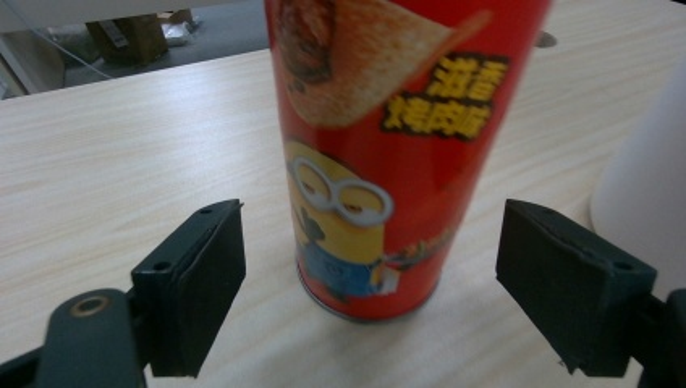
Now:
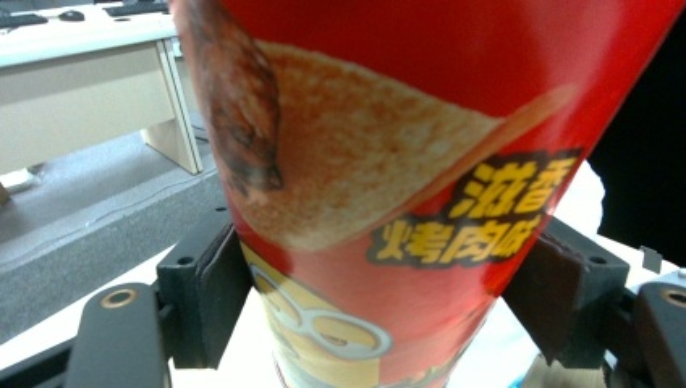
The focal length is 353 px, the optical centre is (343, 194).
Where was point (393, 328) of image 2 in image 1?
moved
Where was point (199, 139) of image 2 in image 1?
hidden
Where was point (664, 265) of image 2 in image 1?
out of view
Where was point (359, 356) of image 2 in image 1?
moved
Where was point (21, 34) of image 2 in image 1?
out of view
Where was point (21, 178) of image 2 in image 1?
[179, 32]
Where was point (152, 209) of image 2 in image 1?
hidden
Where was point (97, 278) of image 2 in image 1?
hidden
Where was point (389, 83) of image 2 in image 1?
moved
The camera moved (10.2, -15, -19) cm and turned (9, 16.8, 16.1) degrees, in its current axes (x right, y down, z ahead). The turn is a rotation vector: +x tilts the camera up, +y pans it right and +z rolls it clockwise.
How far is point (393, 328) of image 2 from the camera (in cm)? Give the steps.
Same point in image 1: it moved, so can't triangulate
Depth ≈ 6.6 cm
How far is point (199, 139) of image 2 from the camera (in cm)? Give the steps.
Same point in image 1: hidden, so can't triangulate
Depth ≈ 209.1 cm
